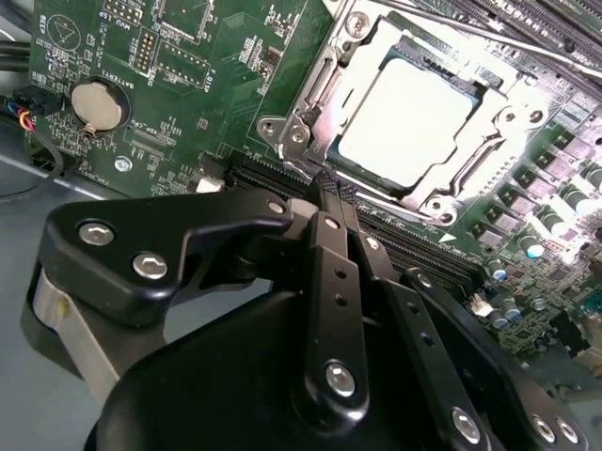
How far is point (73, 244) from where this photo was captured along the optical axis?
68 millimetres

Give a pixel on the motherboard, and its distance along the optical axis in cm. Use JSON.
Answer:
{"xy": [179, 85], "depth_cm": 15.0}

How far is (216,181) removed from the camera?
0.513ft

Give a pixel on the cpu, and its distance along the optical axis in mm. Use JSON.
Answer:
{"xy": [405, 120], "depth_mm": 146}

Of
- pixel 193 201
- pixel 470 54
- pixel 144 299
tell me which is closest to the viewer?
pixel 144 299

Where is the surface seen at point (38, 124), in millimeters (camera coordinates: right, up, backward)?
(-114, 44, -161)

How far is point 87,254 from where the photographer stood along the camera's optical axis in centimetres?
6.8

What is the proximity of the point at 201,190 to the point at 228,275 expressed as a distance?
0.197ft

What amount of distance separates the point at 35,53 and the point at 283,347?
0.154 m

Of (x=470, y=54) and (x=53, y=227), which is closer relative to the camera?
(x=53, y=227)

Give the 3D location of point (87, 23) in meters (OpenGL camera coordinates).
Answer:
(-0.080, 0.076, -0.139)

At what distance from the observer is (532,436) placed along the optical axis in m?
0.073

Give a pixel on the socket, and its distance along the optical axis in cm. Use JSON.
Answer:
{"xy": [324, 88], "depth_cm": 14.2}

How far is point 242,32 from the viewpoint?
13.8cm

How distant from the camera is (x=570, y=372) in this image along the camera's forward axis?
0.205m

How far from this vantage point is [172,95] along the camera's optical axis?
15.2 centimetres

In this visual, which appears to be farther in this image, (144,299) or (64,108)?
(64,108)

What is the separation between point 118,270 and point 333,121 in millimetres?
105

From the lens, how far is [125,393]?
0.053m

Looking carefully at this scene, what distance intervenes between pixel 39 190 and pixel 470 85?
0.175 m
